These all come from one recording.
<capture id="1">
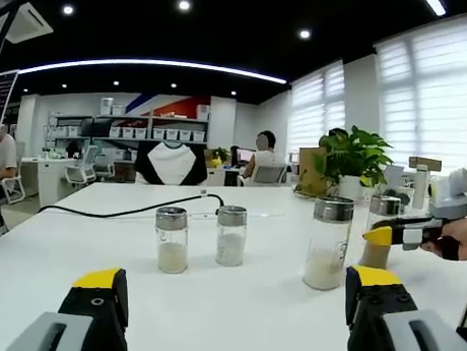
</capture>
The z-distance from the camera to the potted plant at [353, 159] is 0.8 m.
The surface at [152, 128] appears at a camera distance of 4.6 m.
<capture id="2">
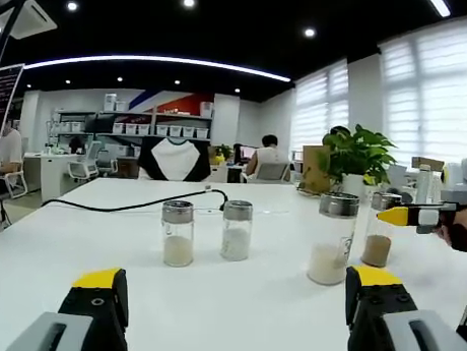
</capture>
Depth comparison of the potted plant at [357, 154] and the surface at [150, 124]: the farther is the surface at [150, 124].
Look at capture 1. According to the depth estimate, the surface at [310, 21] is 2.2 m from the camera.
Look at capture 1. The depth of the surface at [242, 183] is 2.8 m.
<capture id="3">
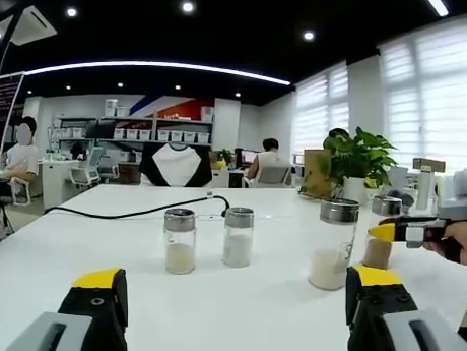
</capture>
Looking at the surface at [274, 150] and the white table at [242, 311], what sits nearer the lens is the white table at [242, 311].
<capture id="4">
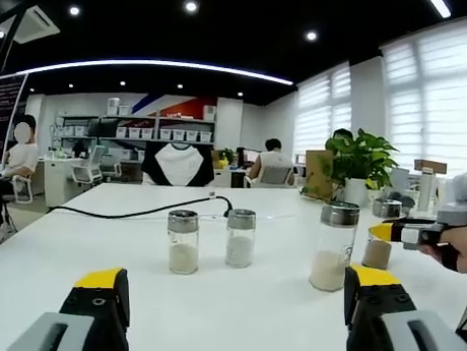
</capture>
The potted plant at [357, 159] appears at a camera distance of 0.8 m.
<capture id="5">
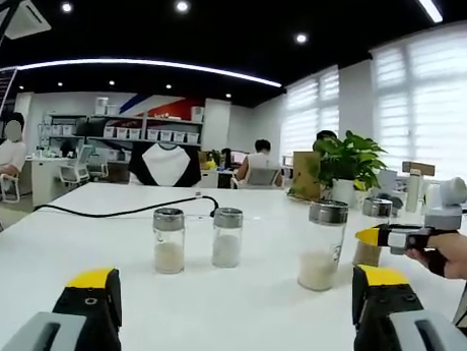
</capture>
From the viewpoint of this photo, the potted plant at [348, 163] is 0.8 m away.
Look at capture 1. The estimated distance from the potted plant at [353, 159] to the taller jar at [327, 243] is 0.7 m.
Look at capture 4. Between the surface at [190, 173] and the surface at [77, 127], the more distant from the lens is the surface at [77, 127].
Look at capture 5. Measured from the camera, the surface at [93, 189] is 0.8 m away.
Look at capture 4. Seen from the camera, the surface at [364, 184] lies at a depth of 0.8 m.
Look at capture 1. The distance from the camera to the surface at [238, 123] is 5.6 m.
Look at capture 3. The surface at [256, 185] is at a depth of 2.6 m.
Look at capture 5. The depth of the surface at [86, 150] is 2.6 m.
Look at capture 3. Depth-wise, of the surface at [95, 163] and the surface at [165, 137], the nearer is the surface at [95, 163].
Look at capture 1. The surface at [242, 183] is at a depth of 2.8 m.
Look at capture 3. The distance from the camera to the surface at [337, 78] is 2.9 m.
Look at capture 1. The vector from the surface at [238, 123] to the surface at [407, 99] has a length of 4.3 m.
